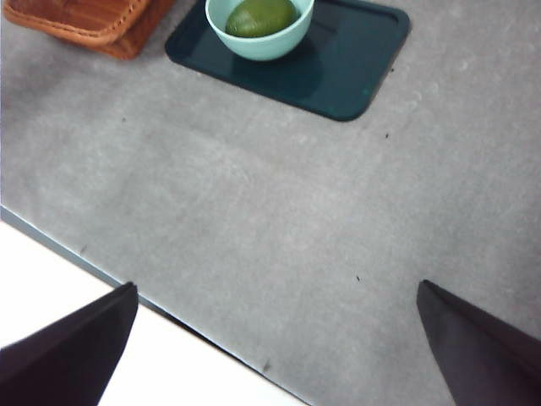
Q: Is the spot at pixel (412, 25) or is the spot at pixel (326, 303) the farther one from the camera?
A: The spot at pixel (412, 25)
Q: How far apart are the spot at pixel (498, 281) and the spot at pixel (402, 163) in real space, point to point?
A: 13.4 centimeters
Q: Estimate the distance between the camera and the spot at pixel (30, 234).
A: 40.2 centimeters
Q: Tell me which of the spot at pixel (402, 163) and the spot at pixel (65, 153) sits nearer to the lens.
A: The spot at pixel (402, 163)
